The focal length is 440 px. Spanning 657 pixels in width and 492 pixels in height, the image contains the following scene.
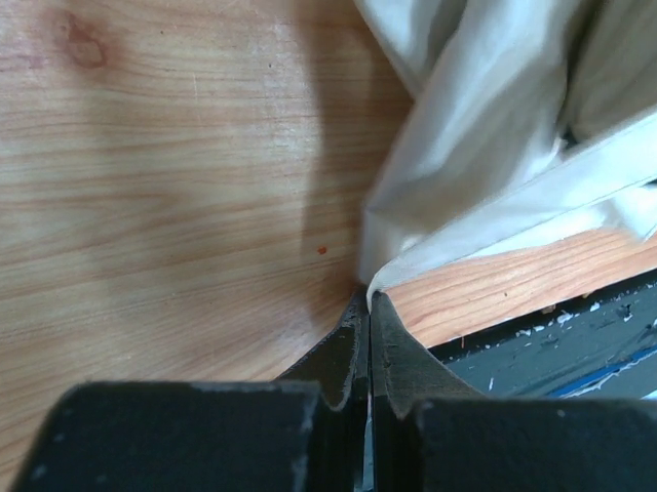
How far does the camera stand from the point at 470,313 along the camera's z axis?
0.18 meters

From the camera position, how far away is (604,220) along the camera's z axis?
17.8 centimetres

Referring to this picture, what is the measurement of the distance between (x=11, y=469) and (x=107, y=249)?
7.2 centimetres

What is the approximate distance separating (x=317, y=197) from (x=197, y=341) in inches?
2.18

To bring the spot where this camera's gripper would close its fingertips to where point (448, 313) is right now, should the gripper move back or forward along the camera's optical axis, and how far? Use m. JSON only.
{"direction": "forward", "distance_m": 0.027}

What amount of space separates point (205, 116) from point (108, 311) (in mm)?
56

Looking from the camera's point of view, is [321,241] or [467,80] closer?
[467,80]

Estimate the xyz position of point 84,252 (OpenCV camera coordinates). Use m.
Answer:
(-0.057, 0.002, 0.110)

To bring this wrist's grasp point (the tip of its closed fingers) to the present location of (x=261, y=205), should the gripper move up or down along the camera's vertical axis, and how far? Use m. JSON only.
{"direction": "up", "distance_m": 0.030}

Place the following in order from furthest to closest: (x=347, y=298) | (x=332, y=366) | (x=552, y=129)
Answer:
(x=347, y=298)
(x=552, y=129)
(x=332, y=366)

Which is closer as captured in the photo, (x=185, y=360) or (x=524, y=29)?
(x=524, y=29)

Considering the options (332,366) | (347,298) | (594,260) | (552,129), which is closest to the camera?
(332,366)

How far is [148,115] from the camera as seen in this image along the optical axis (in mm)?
102

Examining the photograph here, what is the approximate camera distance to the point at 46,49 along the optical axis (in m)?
0.09

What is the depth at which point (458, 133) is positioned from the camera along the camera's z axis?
12.4 cm

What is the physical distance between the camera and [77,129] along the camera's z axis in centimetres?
9.8

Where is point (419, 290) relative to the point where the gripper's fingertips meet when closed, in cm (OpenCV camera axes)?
(2.0, -0.2, 1.4)

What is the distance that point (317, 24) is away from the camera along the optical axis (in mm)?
106

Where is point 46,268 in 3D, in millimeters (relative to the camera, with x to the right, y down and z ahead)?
(-65, 5, 109)

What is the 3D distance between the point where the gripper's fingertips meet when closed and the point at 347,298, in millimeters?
8

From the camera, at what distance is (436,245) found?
13.3 cm

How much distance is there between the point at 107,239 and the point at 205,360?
0.158ft

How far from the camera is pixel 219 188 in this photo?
11.5 centimetres

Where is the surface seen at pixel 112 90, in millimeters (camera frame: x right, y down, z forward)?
(-45, -32, 97)

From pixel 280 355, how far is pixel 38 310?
0.224ft

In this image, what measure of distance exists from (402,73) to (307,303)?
75mm

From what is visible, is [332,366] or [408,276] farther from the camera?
[408,276]
